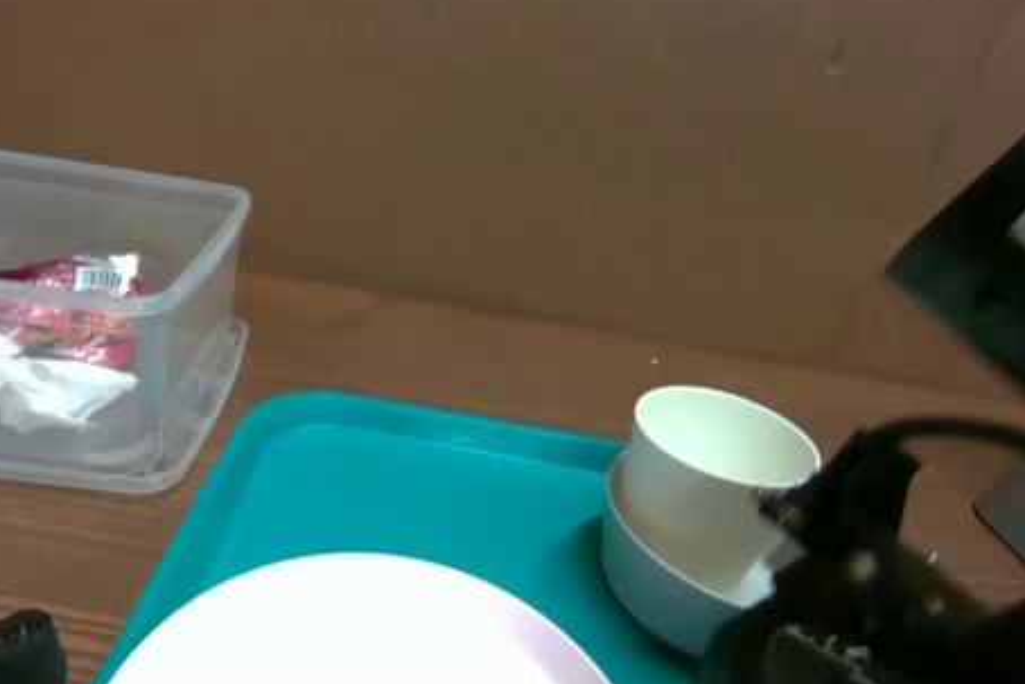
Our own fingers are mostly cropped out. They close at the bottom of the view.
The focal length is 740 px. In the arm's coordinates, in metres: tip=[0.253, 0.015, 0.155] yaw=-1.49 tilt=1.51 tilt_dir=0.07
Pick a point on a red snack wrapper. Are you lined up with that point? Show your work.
Red snack wrapper: pixel (62, 332)
Where the gripper would land if lowered vertically: below the picture
Offset right in the picture ~ -0.144 m
Offset up in the picture ~ 0.225 m
Picture right, in the arm's axes = (cos(yaw), sin(yaw)) = (cos(-1.49), sin(-1.49)) = (0.081, -0.997)
Picture up, in the arm's axes = (-sin(yaw), cos(yaw)) = (0.997, 0.081)
Move = offset right * picture right + offset up * picture up = -0.144 * (0.081, -0.997) + 0.225 * (0.997, 0.081) = (0.213, 0.162) m
Target = tip + move = (0.253, 0.015) + (0.213, 0.162) = (0.466, 0.177) m
Length of the move = sqrt(0.213**2 + 0.162**2) = 0.268 m
Lined up (within 0.02 m)? 0.268 >= 0.02, so no
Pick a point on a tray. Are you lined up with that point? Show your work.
Tray: pixel (353, 472)
Where the gripper would land if lowered vertically: below the picture
Offset right in the picture ~ -0.008 m
Offset up in the picture ~ 0.255 m
Picture right, in the arm's axes = (cos(yaw), sin(yaw)) = (cos(-1.49), sin(-1.49)) = (0.081, -0.997)
Picture up, in the arm's axes = (-sin(yaw), cos(yaw)) = (0.997, 0.081)
Move = offset right * picture right + offset up * picture up = -0.008 * (0.081, -0.997) + 0.255 * (0.997, 0.081) = (0.254, 0.029) m
Target = tip + move = (0.253, 0.015) + (0.254, 0.029) = (0.507, 0.044) m
Length of the move = sqrt(0.254**2 + 0.029**2) = 0.256 m
Lined up (within 0.02 m)? 0.256 >= 0.02, so no
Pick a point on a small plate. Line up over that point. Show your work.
Small plate: pixel (353, 673)
Where the gripper would land if lowered vertically: below the picture
Offset right in the picture ~ 0.002 m
Offset up in the picture ~ 0.119 m
Picture right, in the arm's axes = (cos(yaw), sin(yaw)) = (cos(-1.49), sin(-1.49)) = (0.081, -0.997)
Picture up, in the arm's axes = (-sin(yaw), cos(yaw)) = (0.997, 0.081)
Move = offset right * picture right + offset up * picture up = 0.002 * (0.081, -0.997) + 0.119 * (0.997, 0.081) = (0.119, 0.008) m
Target = tip + move = (0.253, 0.015) + (0.119, 0.008) = (0.372, 0.023) m
Length of the move = sqrt(0.119**2 + 0.008**2) = 0.119 m
Lined up already (within 0.02 m)? 0.119 >= 0.02, so no
